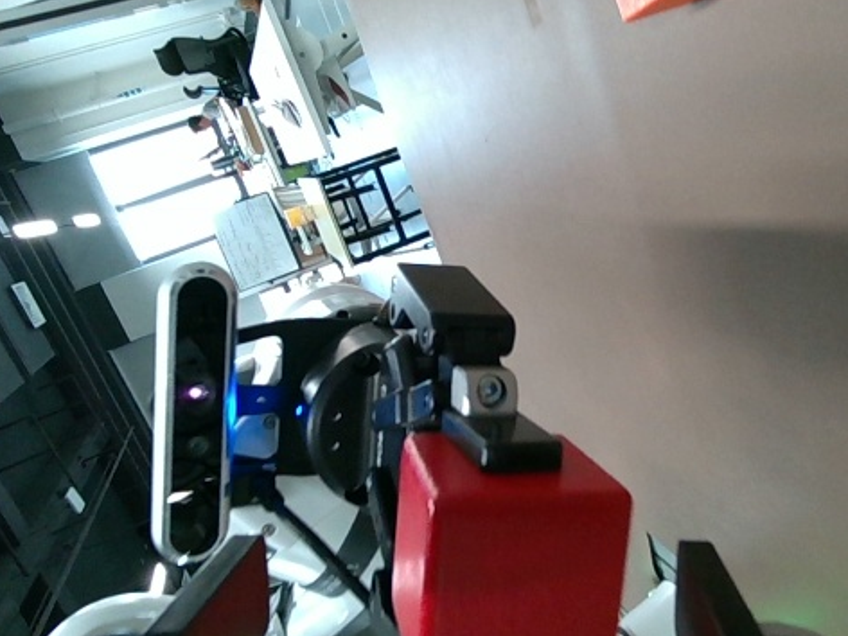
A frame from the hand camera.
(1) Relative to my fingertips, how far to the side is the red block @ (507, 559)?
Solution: Maybe 0.006m to the right.
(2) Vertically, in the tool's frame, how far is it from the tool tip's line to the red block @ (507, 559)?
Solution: 0.009m down in the wrist view.
